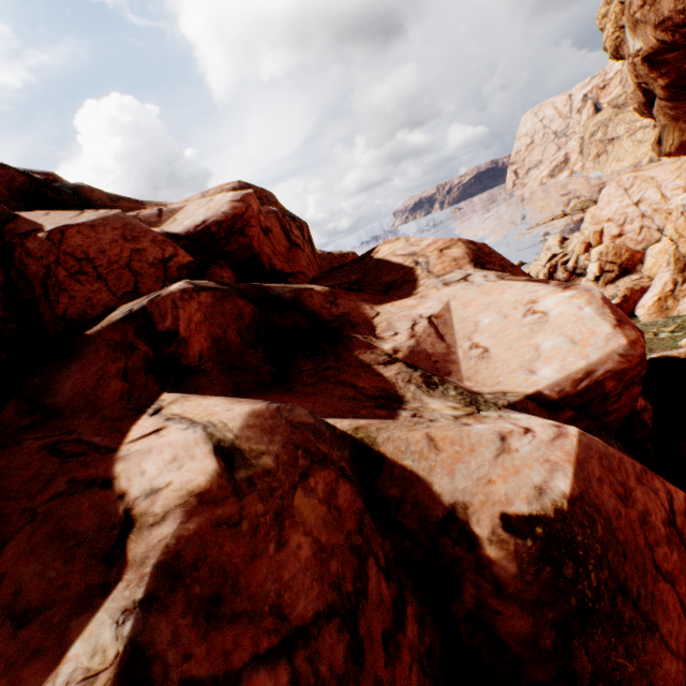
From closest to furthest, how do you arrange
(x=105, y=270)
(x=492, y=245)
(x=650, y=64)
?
(x=105, y=270), (x=650, y=64), (x=492, y=245)

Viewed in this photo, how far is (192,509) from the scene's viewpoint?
456 centimetres

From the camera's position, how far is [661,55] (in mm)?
20141

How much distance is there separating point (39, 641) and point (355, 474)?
14.4 feet

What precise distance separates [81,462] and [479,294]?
40.5 ft

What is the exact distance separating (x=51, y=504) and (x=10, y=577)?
957 millimetres

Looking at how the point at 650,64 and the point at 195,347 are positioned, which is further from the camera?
the point at 650,64

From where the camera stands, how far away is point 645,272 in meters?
30.6

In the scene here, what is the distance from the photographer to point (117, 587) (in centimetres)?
374

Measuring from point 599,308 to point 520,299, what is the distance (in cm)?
218

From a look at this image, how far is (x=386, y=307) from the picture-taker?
45.8ft

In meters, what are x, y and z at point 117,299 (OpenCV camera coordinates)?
(-7.64, -1.47, 11.62)

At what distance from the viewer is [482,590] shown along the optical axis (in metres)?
5.44

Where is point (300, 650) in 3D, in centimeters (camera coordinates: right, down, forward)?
(-50, 360, 402)

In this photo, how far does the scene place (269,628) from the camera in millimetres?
4039

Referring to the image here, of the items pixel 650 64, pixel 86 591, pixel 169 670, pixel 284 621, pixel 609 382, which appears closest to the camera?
pixel 169 670

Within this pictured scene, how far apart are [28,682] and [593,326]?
12457 millimetres

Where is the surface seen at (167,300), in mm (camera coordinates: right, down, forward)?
(-4507, -1089, 8820)

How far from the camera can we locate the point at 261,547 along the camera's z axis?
4.62m

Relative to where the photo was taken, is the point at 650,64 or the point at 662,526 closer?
the point at 662,526

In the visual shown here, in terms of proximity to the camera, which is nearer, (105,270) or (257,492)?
(257,492)

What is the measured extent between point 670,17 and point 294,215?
76.9 feet

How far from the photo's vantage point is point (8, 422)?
7.62m
